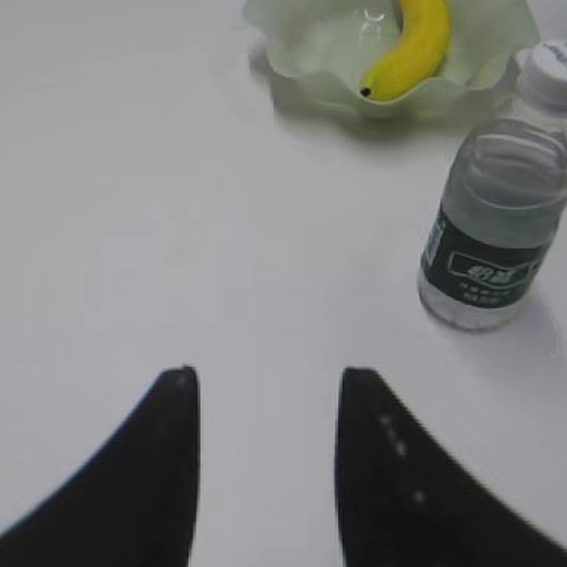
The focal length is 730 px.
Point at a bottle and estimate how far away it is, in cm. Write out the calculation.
Location: (516, 168)
Endpoints: (455, 158), (565, 205)
Span in the image = √((565 − 455)² + (205 − 158)²) = 120 px
Actual span ≈ 5.4 cm
Distance = focal length × actual span / span in the image = 730 × 5.4 / 120 = 32.9 cm
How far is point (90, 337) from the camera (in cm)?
41.7
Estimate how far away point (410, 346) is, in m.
0.413
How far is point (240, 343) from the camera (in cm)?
41.4
